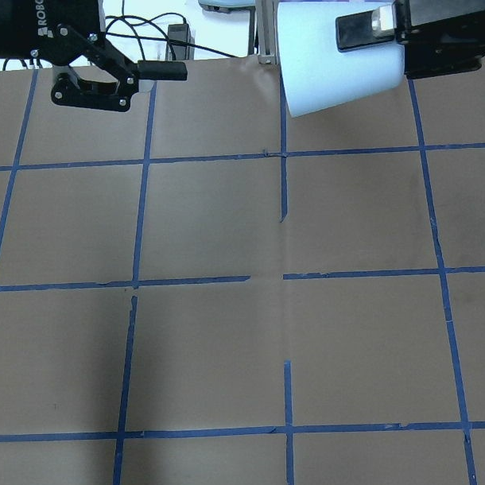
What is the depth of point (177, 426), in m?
0.797
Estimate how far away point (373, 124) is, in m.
0.996
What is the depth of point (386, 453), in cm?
76.6
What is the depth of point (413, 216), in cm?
91.2
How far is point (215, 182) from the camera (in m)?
0.967
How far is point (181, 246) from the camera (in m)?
0.917
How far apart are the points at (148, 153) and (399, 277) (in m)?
0.494
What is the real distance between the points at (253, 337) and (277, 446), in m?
0.165
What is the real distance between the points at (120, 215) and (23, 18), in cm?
57.9
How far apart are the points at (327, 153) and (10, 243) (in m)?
0.566
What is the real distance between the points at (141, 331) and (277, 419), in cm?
25.1
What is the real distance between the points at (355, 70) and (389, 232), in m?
0.538
